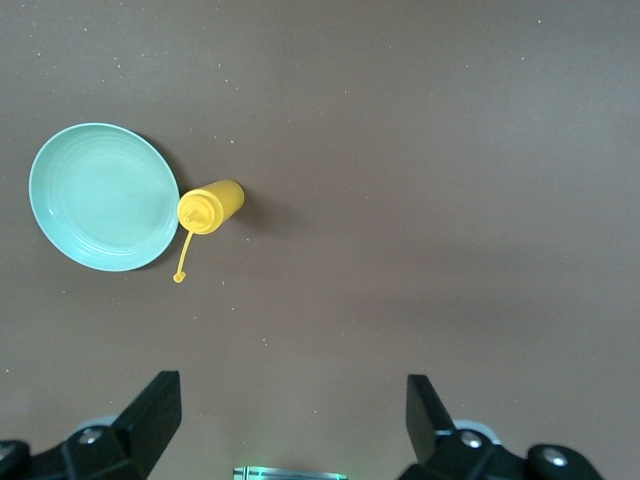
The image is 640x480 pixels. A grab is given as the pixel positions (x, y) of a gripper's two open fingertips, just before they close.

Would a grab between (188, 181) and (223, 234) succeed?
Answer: Yes

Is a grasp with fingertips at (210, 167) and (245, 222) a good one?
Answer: No

